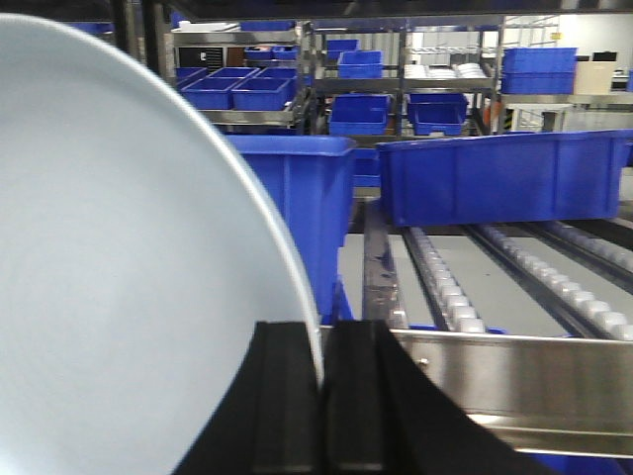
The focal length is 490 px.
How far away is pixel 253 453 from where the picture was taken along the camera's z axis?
7.2 centimetres

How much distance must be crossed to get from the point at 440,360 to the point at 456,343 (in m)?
0.018

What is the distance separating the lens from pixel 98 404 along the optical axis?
16.0cm

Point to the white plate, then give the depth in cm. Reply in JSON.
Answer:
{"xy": [130, 278], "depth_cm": 14.8}

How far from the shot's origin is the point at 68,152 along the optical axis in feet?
0.455

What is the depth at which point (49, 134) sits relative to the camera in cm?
13.7

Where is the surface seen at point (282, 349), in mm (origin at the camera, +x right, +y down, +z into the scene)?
(-7, 26, 99)

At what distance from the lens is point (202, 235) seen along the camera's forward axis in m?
0.134

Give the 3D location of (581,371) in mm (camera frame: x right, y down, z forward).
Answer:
(198, 113, 371)

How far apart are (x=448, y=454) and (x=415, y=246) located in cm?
74.8

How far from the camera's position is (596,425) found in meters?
0.397

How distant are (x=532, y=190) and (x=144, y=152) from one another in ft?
3.008

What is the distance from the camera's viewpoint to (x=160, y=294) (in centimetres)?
14.6

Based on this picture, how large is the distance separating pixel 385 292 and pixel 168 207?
38.9 cm

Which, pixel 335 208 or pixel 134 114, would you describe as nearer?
pixel 134 114

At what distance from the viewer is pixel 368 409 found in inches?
3.36

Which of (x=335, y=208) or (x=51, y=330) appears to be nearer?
(x=51, y=330)

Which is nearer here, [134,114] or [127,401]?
[134,114]
